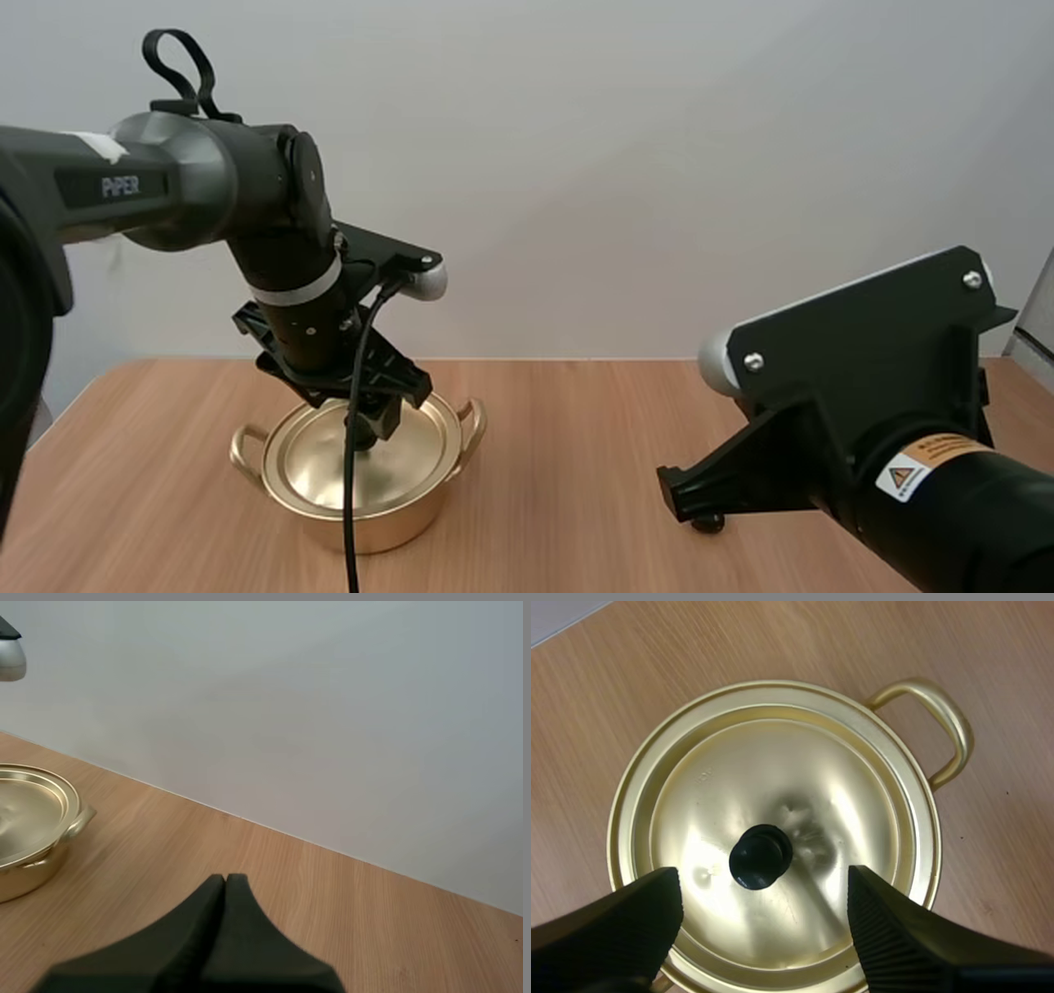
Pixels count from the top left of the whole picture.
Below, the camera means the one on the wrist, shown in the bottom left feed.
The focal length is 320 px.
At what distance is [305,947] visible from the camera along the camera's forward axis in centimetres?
35.7

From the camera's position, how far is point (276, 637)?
359 millimetres

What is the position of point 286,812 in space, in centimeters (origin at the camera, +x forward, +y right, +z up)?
(48.5, 3.5, -1.8)

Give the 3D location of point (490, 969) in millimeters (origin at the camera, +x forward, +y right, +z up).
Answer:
(395, 286, -213)

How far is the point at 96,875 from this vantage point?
0.363 m

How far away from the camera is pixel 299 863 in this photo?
46.2 centimetres

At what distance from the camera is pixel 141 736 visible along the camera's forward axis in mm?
474

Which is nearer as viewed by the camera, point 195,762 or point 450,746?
point 450,746

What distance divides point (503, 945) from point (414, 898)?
12.5cm

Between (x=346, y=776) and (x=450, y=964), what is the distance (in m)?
0.267

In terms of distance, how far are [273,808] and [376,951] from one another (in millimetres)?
235

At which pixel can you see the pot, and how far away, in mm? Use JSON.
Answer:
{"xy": [33, 847], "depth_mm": 292}

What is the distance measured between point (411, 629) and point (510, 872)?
1.211 feet

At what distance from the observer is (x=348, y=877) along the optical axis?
18.25 inches

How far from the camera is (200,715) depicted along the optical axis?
1.418 feet

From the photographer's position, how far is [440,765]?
394mm

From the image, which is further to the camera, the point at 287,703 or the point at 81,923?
the point at 287,703

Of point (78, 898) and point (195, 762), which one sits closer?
point (78, 898)
